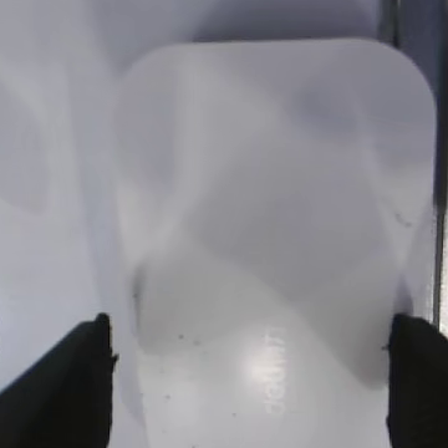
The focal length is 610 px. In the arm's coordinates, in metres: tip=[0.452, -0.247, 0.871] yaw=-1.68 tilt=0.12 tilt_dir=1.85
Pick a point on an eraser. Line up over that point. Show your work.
Eraser: at (276, 268)
Spot straight below the gripper: (252, 332)
Error right in the picture ≈ 0.004 m
Error up in the picture ≈ 0.015 m
Picture right, in the arm's axes = (cos(yaw), sin(yaw)) = (cos(-1.68), sin(-1.68)) = (-0.109, -0.994)
Picture up, in the arm's axes = (-sin(yaw), cos(yaw)) = (0.994, -0.109)
Move = error right × picture right + error up × picture up = 0.004 × (-0.109, -0.994) + 0.015 × (0.994, -0.109) = (0.014, -0.006) m
Goal = tip + move = (0.452, -0.247) + (0.014, -0.006) = (0.466, -0.253) m
Length of the move = √(0.014² + (-0.006)²) = 0.015 m
Already lined up (within 0.02 m)? 0.015 < 0.02, so yes
